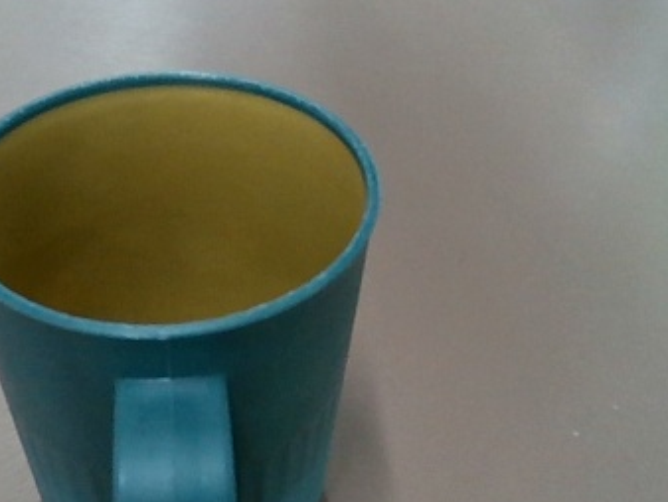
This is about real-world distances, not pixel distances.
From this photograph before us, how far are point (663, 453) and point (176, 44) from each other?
317 millimetres

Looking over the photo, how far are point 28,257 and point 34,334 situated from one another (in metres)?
0.049

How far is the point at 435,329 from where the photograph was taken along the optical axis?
0.274 meters

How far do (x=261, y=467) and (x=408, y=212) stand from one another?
0.203 meters

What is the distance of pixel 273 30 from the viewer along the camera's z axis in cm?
46.5

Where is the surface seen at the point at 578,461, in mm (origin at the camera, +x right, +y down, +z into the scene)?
(73, 63, 238)

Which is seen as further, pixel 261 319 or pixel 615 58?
pixel 615 58

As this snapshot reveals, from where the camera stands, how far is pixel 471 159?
0.378 m

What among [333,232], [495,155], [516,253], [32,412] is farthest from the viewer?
[495,155]

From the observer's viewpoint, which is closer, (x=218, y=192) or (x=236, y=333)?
(x=236, y=333)

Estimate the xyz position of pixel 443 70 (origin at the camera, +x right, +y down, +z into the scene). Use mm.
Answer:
(62, -104, 459)

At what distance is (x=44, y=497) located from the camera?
164 millimetres

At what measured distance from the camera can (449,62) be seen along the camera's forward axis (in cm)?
46.8

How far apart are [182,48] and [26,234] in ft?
0.953

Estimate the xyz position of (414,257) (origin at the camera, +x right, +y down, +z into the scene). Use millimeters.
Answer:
(30, 3, 306)

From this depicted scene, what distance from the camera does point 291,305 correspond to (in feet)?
0.393

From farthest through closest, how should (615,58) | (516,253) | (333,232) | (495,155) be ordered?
(615,58) → (495,155) → (516,253) → (333,232)

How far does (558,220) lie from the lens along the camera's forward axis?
34.7cm

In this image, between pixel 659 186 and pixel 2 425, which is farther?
pixel 659 186

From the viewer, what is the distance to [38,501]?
18.9cm

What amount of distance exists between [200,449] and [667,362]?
0.724 ft

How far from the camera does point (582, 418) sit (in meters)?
0.253

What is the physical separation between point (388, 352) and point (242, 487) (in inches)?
4.85
